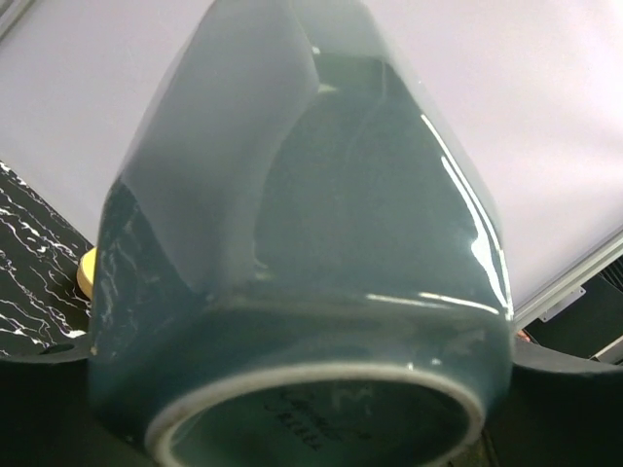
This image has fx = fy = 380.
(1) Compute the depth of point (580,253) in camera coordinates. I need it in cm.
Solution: 76.1 cm.
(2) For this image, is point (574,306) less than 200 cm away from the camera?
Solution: Yes.
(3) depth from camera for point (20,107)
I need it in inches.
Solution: 26.2 in.
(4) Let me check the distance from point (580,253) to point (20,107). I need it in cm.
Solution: 109.7 cm.
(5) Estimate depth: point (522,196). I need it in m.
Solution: 0.724 m.
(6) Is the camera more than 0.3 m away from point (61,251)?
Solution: Yes.
